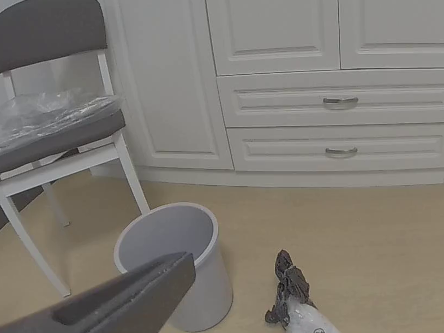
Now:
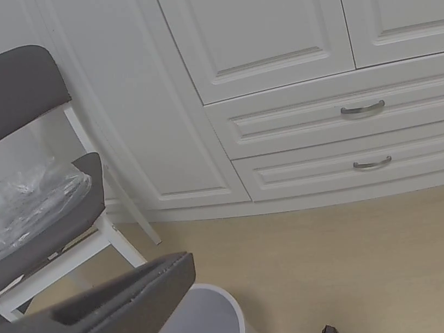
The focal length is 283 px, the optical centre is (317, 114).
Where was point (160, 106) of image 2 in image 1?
[181, 70]
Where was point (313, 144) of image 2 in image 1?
[296, 125]
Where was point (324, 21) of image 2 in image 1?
[324, 28]
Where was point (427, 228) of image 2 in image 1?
[379, 214]
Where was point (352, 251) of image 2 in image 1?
[312, 222]
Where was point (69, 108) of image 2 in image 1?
[102, 55]
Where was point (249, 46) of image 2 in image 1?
[264, 36]
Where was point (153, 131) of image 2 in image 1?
[167, 91]
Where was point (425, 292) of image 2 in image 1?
[368, 259]
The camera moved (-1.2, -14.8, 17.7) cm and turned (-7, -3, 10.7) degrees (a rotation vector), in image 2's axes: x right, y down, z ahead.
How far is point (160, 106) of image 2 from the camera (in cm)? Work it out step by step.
Same point in image 1: (181, 70)
Lens distortion: too large to triangulate
Depth by eye ≈ 71.0 cm
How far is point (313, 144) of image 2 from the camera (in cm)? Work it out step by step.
Same point in image 1: (296, 125)
Lens distortion: small
With the camera's turn undone = (296, 125) rotated by (7, 3, -10.7) degrees = (310, 93)
Parallax in y = 93 − 144 = -51 px
Pixels from centre = 93 − 114 = -21 px
Depth = (focal length × move down − pixels from centre × move ahead) / parallax = (283 × (-14.8) − (-21) × 17.7) / (-51) = (-4188.4 − (-371.7)) / (-51) = -3816.7 / (-51) = 74.8 cm
